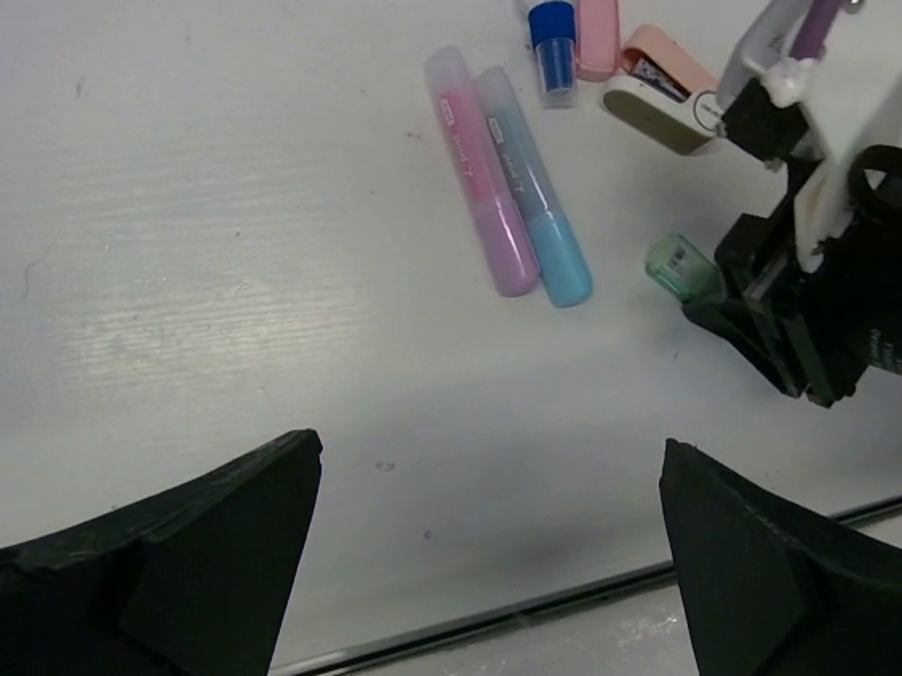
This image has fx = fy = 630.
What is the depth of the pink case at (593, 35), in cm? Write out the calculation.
Actual span ≈ 2.2 cm
Edge pixels: (578, 35), (619, 35)
Span in pixels = 619 - 578 = 41 px
Depth = focal length · actual span / span in pixels = 630 · 2.2 / 41 = 33.8 cm
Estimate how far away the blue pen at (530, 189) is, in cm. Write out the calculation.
Actual span ≈ 11.7 cm
Edge pixels: (484, 73), (576, 303)
Span in pixels = √((576 - 484)² + (303 - 73)²) = 248 px
Depth = focal length · actual span / span in pixels = 630 · 11.7 / 248 = 29.7 cm
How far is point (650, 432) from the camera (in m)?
0.336
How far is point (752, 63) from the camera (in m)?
0.179
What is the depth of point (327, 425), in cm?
29.3
